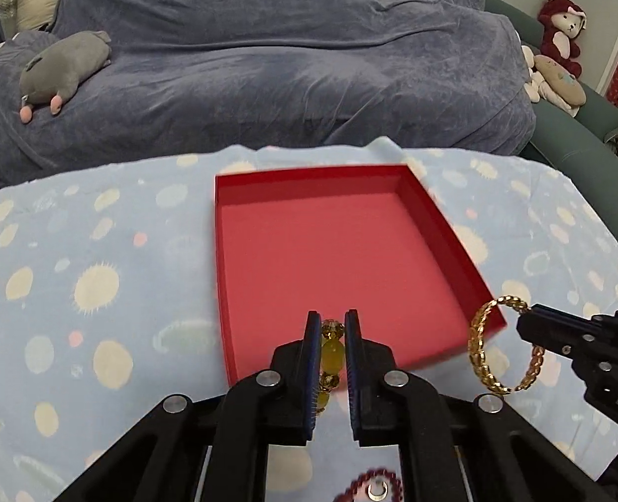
real distance pixel column 281, row 455 to pixel column 217, row 135: 0.799 metres
depth gap pixel column 440, row 29 vs pixel column 217, row 135: 0.182 metres
depth to pixel column 138, row 208: 0.345 metres
distance from camera to pixel column 281, row 455: 0.198 metres
